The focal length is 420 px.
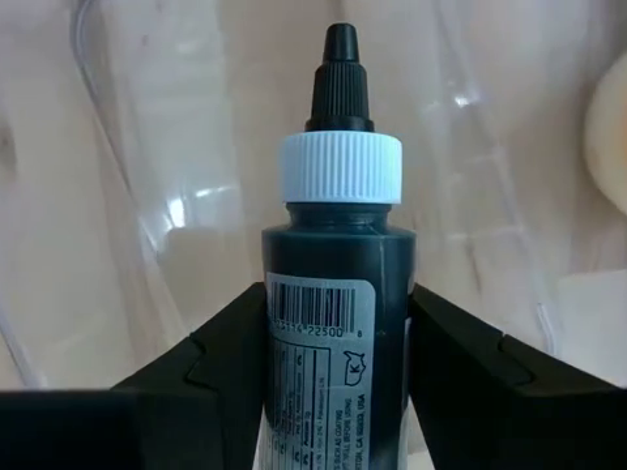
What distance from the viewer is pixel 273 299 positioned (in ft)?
0.335

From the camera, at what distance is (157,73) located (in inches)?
6.77

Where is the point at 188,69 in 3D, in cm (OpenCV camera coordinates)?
(-5.1, -6.8, 17.3)

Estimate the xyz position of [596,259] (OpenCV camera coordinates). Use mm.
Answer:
(135, 12, 207)

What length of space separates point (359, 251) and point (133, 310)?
130 mm

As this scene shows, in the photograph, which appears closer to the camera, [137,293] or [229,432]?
[229,432]

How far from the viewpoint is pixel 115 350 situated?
0.189 m

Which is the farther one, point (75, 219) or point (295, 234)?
point (75, 219)

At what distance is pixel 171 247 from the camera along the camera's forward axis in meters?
0.182

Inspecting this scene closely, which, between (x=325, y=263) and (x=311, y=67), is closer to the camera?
(x=325, y=263)

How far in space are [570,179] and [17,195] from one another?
246mm

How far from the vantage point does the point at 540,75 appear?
0.617ft

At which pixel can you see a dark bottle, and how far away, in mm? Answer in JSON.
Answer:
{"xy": [340, 294], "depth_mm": 98}

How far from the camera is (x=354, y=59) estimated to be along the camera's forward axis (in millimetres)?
104

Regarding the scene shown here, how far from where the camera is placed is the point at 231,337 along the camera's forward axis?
7.4cm

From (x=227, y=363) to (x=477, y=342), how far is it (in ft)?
0.138

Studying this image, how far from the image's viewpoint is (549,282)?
20.6cm
